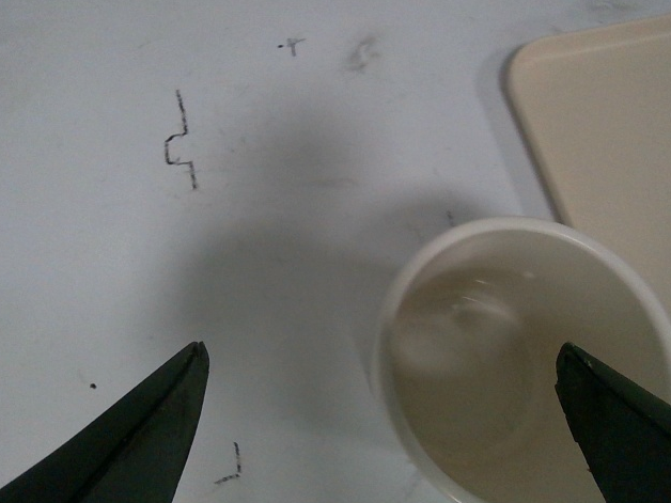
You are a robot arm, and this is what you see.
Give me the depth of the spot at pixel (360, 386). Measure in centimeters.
20.7 cm
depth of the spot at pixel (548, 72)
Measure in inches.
10.6 in
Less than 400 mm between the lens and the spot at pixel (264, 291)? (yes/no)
Yes
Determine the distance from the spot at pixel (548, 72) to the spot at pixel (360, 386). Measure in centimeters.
22.6 cm
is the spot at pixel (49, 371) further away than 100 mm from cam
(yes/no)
Yes
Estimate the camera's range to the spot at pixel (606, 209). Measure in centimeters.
23.8 cm
